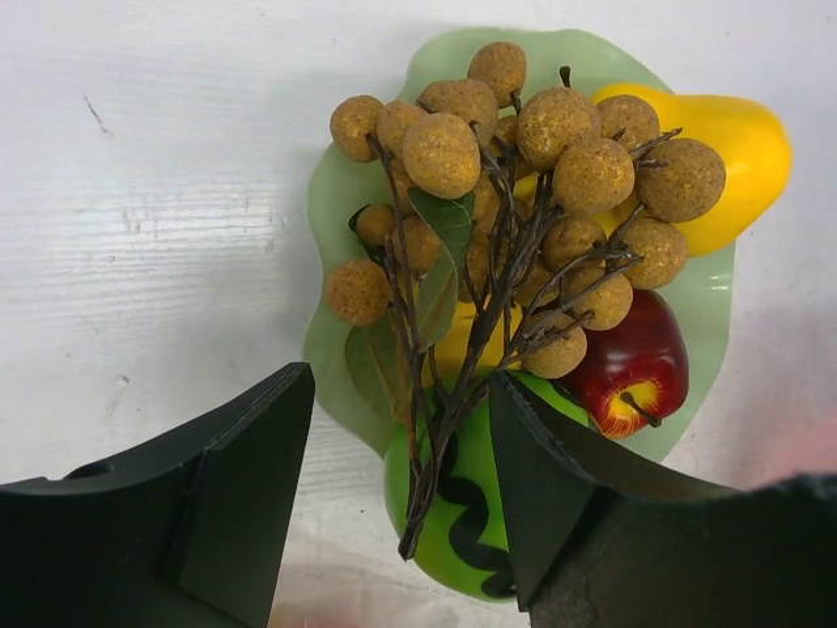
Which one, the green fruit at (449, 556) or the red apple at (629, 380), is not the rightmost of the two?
the green fruit

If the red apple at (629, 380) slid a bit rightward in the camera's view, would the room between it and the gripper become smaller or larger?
larger

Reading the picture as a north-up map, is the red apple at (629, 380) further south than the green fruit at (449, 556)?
no

